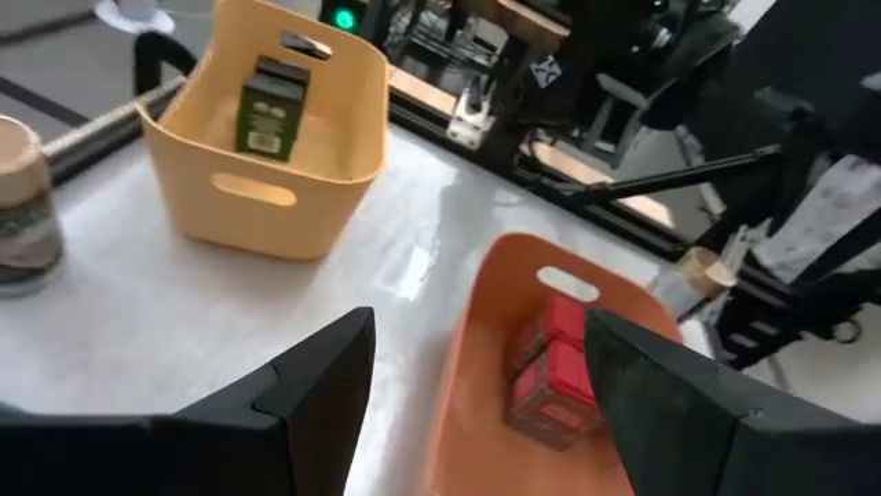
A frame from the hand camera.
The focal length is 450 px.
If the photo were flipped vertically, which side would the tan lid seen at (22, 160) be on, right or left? Left.
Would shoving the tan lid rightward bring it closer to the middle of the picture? Yes.
